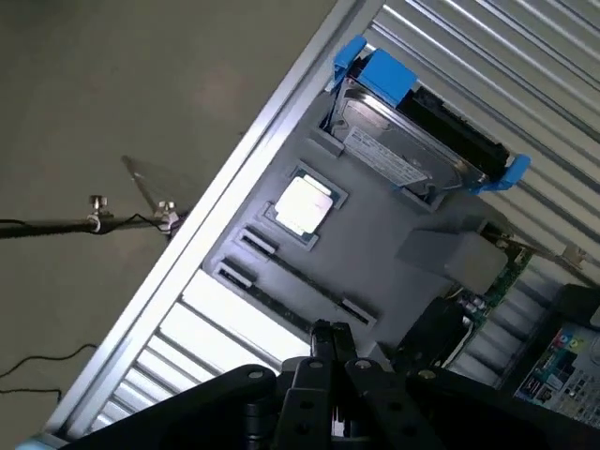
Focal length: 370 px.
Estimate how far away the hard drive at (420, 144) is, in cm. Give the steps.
Physical span ≈ 9.8 cm
Edges: (339, 89), (479, 185)
Span in pixels = √((479 - 339)² + (185 - 89)²) = 170 px
Distance from the camera = focal length · physical span / span in pixels = 370 · 9.8 / 170 = 21.3 cm
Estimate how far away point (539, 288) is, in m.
0.354
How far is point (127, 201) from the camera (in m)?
1.183
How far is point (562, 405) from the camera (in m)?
0.291
